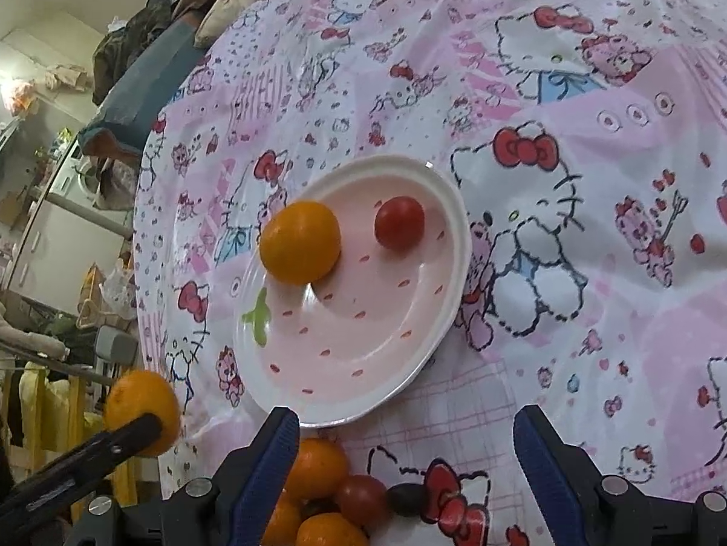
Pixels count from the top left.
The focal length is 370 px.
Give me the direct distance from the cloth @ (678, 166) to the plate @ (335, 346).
About 25.0 centimetres, straight-line.
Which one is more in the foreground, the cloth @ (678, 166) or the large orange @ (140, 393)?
Should be the cloth.
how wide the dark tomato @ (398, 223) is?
I'd say 3.3 centimetres.
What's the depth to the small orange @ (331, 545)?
The depth is 17.1 centimetres.
